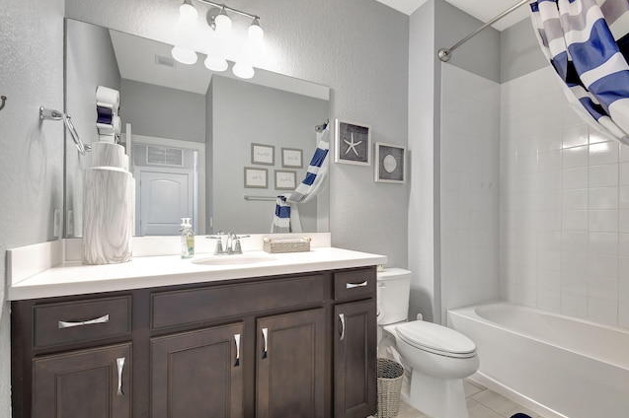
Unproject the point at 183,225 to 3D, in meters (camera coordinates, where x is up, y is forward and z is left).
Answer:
(-0.08, 1.52, 0.67)

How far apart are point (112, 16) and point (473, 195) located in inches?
104

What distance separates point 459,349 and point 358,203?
1.07 meters

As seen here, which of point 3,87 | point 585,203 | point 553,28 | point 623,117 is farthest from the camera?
point 585,203

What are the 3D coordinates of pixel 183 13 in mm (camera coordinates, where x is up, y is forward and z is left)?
(998, 1510, 668)

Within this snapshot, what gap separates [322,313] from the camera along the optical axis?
4.41 feet

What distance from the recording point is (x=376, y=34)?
223 cm

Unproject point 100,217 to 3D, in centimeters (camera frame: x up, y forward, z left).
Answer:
(-3, 119, 86)

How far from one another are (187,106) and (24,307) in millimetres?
1113

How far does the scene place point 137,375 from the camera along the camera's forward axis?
0.98m

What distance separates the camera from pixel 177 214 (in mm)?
1547

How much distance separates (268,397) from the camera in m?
1.21

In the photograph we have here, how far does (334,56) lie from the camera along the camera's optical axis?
2038mm

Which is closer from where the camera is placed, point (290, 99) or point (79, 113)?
point (79, 113)

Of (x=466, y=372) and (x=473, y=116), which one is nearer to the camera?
(x=466, y=372)

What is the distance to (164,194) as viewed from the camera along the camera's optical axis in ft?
4.99

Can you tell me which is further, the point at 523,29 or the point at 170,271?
the point at 523,29

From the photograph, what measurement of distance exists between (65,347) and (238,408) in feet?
2.06

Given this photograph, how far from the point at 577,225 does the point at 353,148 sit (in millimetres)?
1731

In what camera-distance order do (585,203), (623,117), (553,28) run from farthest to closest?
(585,203)
(553,28)
(623,117)

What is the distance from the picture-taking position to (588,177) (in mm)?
2114

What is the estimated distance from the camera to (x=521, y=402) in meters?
1.77

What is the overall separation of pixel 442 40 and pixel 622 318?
2.28 m
